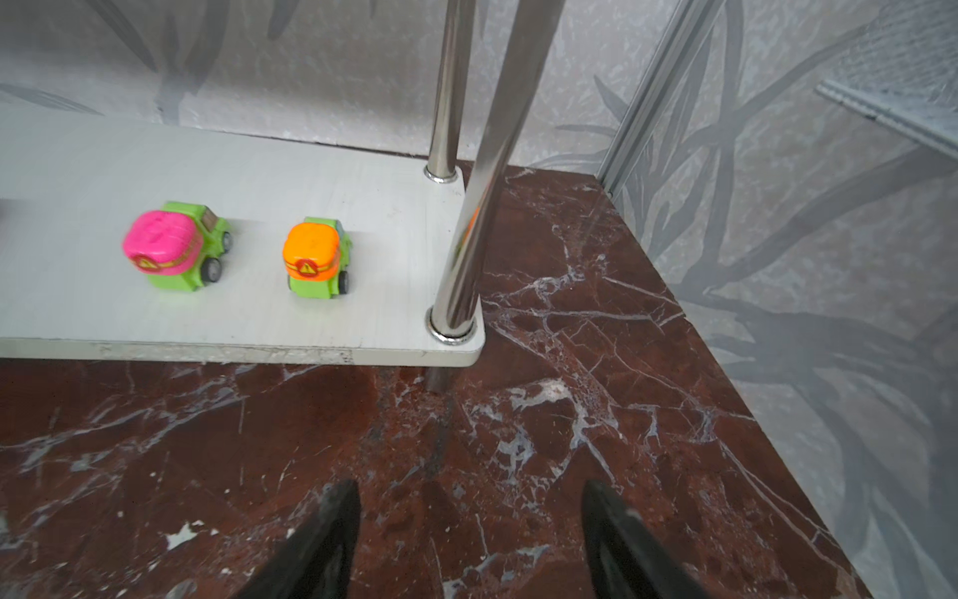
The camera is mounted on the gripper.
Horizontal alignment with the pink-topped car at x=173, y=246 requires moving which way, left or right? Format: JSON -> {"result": "left"}
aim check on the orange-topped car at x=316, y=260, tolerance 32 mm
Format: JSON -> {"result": false}
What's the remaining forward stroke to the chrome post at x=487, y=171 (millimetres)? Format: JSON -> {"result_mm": 75}
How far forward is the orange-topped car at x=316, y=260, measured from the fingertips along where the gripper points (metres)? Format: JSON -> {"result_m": 0.098}
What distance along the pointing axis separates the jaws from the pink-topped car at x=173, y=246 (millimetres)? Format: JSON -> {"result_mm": 95}
